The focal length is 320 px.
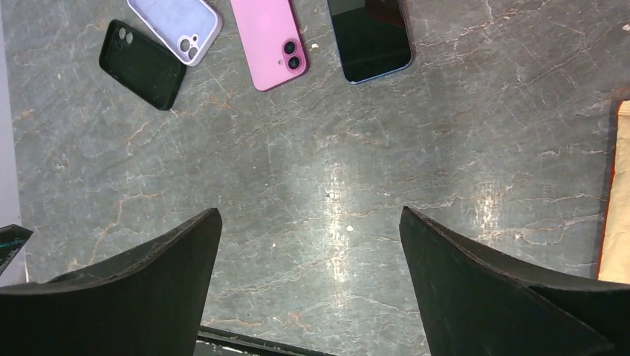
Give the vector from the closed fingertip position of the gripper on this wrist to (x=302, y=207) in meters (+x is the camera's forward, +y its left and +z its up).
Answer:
(0.221, 0.010, -0.015)

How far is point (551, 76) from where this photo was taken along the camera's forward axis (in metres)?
0.272

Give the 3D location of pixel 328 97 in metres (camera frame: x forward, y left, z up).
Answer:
(0.349, -0.016, 0.089)

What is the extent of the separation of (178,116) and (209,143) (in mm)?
62

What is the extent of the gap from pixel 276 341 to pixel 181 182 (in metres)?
0.242

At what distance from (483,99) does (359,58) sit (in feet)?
0.411

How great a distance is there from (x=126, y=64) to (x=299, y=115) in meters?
0.285

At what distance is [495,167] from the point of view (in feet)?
0.961

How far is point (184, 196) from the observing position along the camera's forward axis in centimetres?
43.7

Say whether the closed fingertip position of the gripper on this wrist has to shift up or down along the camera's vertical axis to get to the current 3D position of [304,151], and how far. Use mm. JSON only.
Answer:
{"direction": "up", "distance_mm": 48}

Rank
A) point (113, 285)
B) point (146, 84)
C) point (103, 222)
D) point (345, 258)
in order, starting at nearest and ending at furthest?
point (113, 285), point (345, 258), point (146, 84), point (103, 222)

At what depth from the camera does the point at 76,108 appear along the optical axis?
1.677 feet

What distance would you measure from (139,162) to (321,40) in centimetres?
31.4

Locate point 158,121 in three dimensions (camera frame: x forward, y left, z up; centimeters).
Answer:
(44.5, 21.6, 8.0)

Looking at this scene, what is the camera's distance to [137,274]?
0.079m

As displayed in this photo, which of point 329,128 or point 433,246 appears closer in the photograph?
point 433,246

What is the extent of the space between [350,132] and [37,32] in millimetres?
575

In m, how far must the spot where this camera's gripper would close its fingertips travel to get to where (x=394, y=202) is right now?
0.200

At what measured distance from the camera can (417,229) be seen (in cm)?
12.5

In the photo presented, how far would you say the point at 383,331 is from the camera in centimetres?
34.4

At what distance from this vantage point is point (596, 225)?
0.267 m

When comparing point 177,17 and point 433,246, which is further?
point 177,17

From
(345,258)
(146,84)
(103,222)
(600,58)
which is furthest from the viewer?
(103,222)

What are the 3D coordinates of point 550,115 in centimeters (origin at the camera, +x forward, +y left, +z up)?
(27.4, -20.5, 5.5)

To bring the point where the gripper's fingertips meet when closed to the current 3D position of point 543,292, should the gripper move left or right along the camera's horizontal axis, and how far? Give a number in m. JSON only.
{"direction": "right", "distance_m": 0.044}

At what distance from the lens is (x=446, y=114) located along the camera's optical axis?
0.306 meters

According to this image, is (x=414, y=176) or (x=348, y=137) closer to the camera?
(x=414, y=176)
